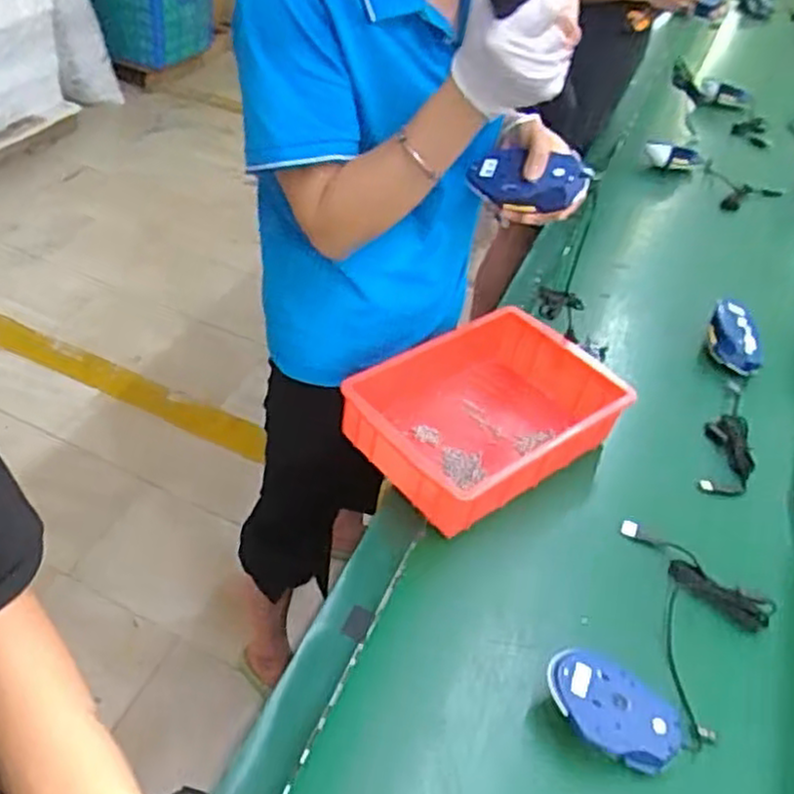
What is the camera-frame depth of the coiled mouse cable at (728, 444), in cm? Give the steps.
Edges: (736, 381), (723, 496)
Real size across the line of sight ≈ 14.5 cm
Size in pixels = sqrt((736 - 723)^2 + (496 - 381)^2) = 116 px
Focal length ≈ 730 px
Distance = focal length * real size / size in pixels = 730 * 14.5 / 116 = 91.2 cm
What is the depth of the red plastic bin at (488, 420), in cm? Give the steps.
Edges: (379, 472), (579, 345)
Real size across the line of sight ≈ 28.3 cm
Size in pixels = sqrt((579 - 379)^2 + (472 - 345)^2) = 237 px
Distance = focal length * real size / size in pixels = 730 * 28.3 / 237 = 87.2 cm
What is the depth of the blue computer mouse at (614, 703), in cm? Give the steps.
Edges: (550, 659), (673, 757)
Real size across the line of sight ≈ 13.7 cm
Size in pixels = sqrt((673 - 550)^2 + (757 - 659)^2) = 157 px
Distance = focal length * real size / size in pixels = 730 * 13.7 / 157 = 63.7 cm
